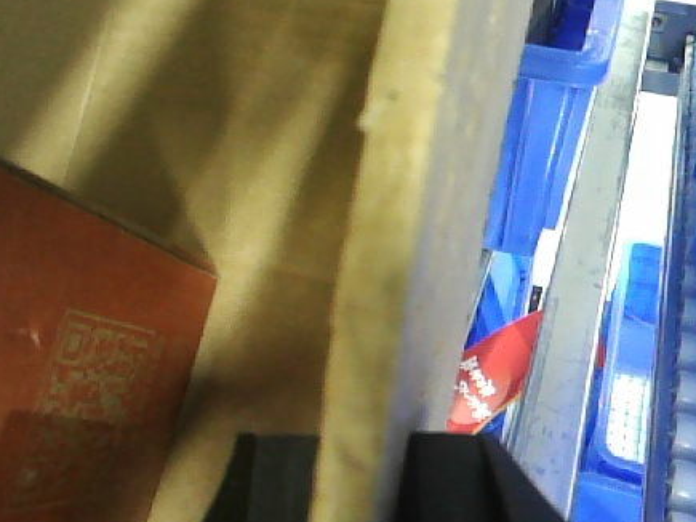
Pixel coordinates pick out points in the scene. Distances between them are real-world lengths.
- dist the spot at pixel 332,276 to the spot at pixel 312,361: 1.2 inches
- Euclidean distance the spot at pixel 444,457 to the spot at pixel 141,281: 5.4 inches
- nearer to lens (the spot at pixel 141,281 / the spot at pixel 290,261): The spot at pixel 141,281
- the spot at pixel 444,457 distance to camera: 3.9 inches
- camera-to-spot at pixel 399,321 distance: 2.9 inches
- farther from viewpoint the spot at pixel 312,361 vs the spot at pixel 122,224: The spot at pixel 312,361
